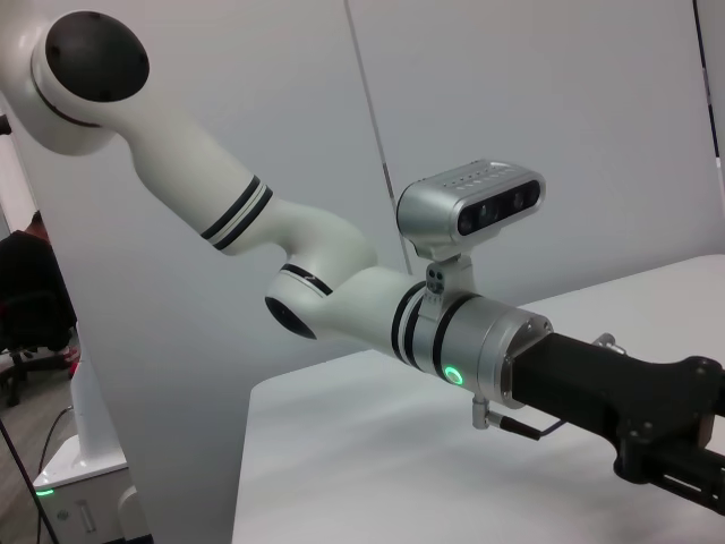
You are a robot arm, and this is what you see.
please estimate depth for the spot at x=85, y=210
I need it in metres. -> 0.817 metres.
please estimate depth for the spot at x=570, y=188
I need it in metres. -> 0.892 metres.
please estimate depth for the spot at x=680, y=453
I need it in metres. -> 0.343 metres.
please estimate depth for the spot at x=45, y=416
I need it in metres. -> 3.028 metres.
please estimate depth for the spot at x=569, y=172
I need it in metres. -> 0.886 metres.
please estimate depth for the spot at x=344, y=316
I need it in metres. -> 0.500 metres.
